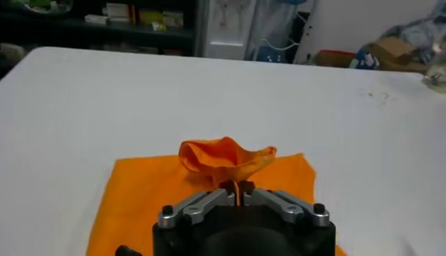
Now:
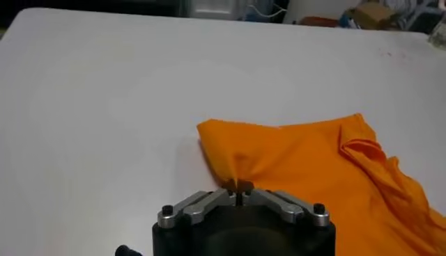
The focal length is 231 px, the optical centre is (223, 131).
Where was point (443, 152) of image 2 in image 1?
[388, 199]
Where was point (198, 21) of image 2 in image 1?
[182, 58]
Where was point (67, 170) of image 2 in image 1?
[16, 184]
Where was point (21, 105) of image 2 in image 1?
[2, 127]
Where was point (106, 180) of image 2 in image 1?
[44, 196]
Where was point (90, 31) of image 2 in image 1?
[82, 67]
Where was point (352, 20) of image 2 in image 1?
[369, 55]
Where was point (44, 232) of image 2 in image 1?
out of view
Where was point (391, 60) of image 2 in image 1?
[370, 101]
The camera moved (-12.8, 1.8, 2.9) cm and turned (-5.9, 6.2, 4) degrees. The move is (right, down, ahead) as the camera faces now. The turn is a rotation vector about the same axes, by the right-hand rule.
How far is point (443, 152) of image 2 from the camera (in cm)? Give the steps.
Match in image 1: (388, 199)
Lens distortion: small
With the camera's turn undone = (388, 199) rotated by (5.9, -6.2, -4) degrees = (353, 160)
Disparity in x = 353 − 443 = -90 px
Pixels from centre = 353 − 223 = 130 px
Depth = (focal length × move right − pixels from centre × move ahead) / disparity = (231 × (-12.8) − 130 × 2.9) / (-90) = (-2956.8 − 377) / (-90) = -3333.8 / (-90) = 37.0 cm
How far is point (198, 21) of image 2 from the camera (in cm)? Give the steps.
Match in image 1: (182, 58)
Lens distortion: small
With the camera's turn undone = (182, 58) rotated by (5.9, -6.2, -4) degrees = (147, 33)
Disparity in x = 147 − 198 = -51 px
Pixels from centre = 147 − 223 = -76 px
Depth = (focal length × move right − pixels from centre × move ahead) / disparity = (231 × (-12.8) − (-76) × 2.9) / (-51) = (-2956.8 − (-220.4)) / (-51) = -2736.4 / (-51) = 53.7 cm
